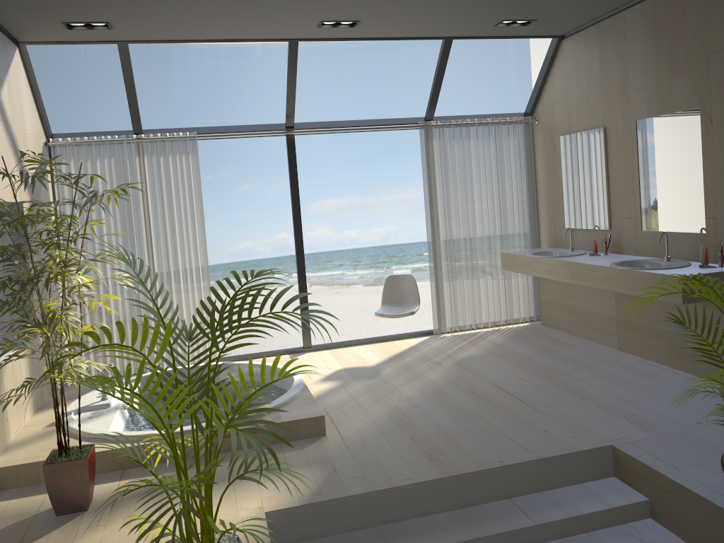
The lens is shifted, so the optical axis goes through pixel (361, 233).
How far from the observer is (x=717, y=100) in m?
4.13

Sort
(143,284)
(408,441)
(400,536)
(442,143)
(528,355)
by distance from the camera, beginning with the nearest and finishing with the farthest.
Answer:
(143,284) < (400,536) < (408,441) < (528,355) < (442,143)

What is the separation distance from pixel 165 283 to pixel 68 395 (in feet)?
4.12

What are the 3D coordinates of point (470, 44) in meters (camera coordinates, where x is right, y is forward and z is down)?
(2.79, 16.08, -4.86)

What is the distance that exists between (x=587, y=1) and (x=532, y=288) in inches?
112

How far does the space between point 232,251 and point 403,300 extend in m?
10.7

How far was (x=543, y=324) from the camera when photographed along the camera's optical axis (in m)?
6.29

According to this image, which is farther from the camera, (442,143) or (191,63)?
(191,63)

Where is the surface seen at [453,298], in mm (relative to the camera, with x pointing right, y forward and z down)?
(907, 6202, 642)

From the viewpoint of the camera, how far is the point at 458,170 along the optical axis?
6.14 meters

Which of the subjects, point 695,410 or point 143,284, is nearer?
point 143,284

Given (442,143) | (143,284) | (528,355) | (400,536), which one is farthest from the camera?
(442,143)

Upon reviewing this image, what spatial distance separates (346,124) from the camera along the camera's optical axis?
5.96 m

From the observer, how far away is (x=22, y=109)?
4633 millimetres

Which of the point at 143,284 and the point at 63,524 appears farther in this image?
the point at 63,524

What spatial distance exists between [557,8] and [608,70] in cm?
73

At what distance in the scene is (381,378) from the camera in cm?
486

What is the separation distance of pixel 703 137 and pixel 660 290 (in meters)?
1.12

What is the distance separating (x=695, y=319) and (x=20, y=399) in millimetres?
3900

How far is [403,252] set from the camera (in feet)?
53.9

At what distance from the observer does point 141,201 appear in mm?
5427

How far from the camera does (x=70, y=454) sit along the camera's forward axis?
304 cm

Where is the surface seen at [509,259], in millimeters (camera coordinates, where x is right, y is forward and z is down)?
(1418, 6018, 249)
